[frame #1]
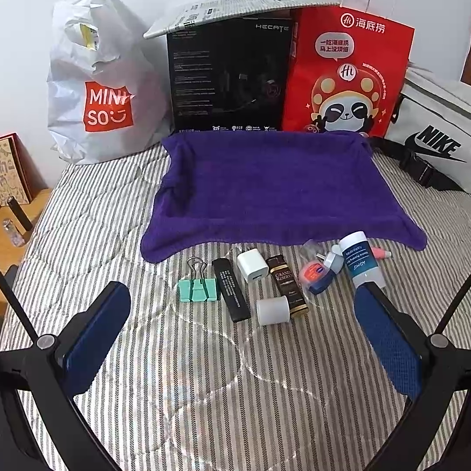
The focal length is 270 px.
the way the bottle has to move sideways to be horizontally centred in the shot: left.
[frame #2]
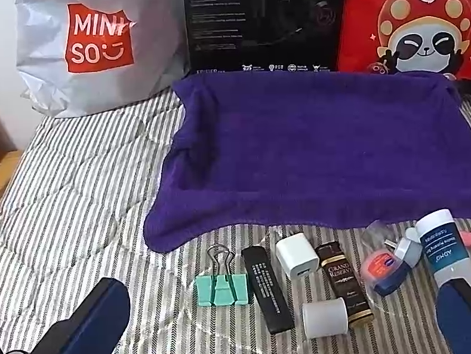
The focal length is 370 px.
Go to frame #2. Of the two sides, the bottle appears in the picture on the right.
